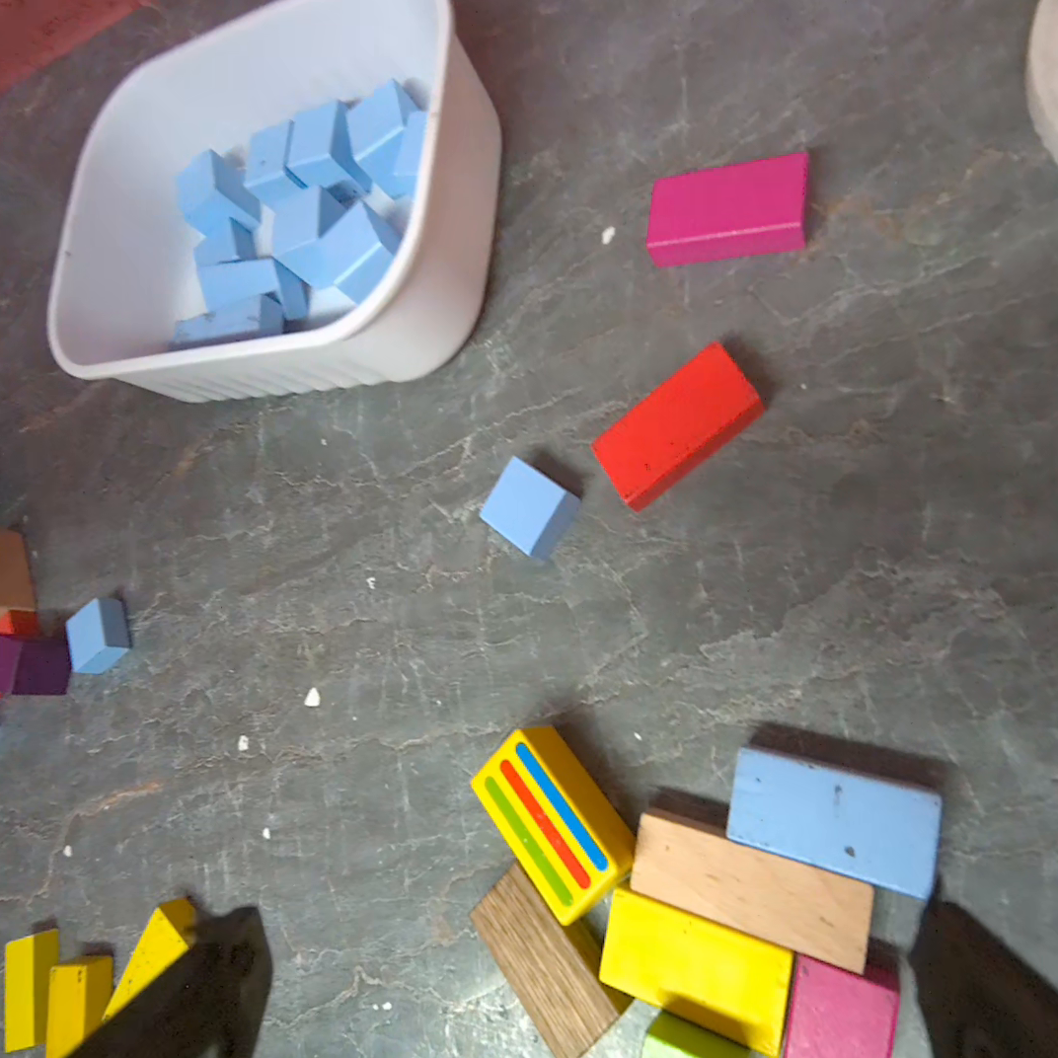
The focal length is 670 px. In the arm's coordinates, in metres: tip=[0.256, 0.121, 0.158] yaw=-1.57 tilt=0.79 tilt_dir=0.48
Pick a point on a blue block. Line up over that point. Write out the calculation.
Blue block: pixel (848, 822)
Spot straight below the gripper: (763, 835)
Gap right in the picture ≈ 0.026 m
Gap up in the picture ≈ 0.005 m
Picture right, in the arm's axes = (cos(yaw), sin(yaw)) = (cos(-1.57), sin(-1.57)) = (0.001, -1.000)
Picture up, in the arm's axes = (-sin(yaw), cos(yaw)) = (1.000, 0.001)
Move = gap right × picture right + gap up × picture up = 0.026 × (0.001, -1.000) + 0.005 × (1.000, 0.001) = (0.005, -0.026) m
Goal = tip + move = (0.256, 0.121) + (0.005, -0.026) = (0.261, 0.095) m
Length of the move = √(0.005² + (-0.026)²) = 0.026 m
Already lined up (within 0.02 m)? 0.026 ≥ 0.02, so no
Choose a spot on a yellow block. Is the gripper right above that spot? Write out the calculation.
Yellow block: pixel (684, 962)
Spot straight below the gripper: (763, 835)
Gap right in the picture ≈ -0.027 m
Gap up in the picture ≈ -0.038 m
Picture right, in the arm's axes = (cos(yaw), sin(yaw)) = (cos(-1.57), sin(-1.57)) = (0.001, -1.000)
Picture up, in the arm's axes = (-sin(yaw), cos(yaw)) = (1.000, 0.001)
Move = gap right × picture right + gap up × picture up = -0.027 × (0.001, -1.000) + (-0.038) × (1.000, 0.001) = (-0.038, 0.027) m
Goal = tip + move = (0.256, 0.121) + (-0.038, 0.027) = (0.218, 0.148) m
Length of the move = √((-0.038)² + 0.027²) = 0.047 m
Lined up (within 0.02 m)? 0.047 ≥ 0.02, so no
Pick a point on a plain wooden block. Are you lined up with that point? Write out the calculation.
Plain wooden block: pixel (546, 953)
Spot straight below the gripper: (763, 835)
Gap right in the picture ≈ -0.077 m
Gap up in the picture ≈ -0.041 m
Picture right, in the arm's axes = (cos(yaw), sin(yaw)) = (cos(-1.57), sin(-1.57)) = (0.001, -1.000)
Picture up, in the arm's axes = (-sin(yaw), cos(yaw)) = (1.000, 0.001)
Move = gap right × picture right + gap up × picture up = -0.077 × (0.001, -1.000) + (-0.041) × (1.000, 0.001) = (-0.041, 0.077) m
Goal = tip + move = (0.256, 0.121) + (-0.041, 0.077) = (0.215, 0.198) m
Length of the move = √((-0.041)² + 0.077²) = 0.087 m
Lined up (within 0.02 m)? 0.087 ≥ 0.02, so no
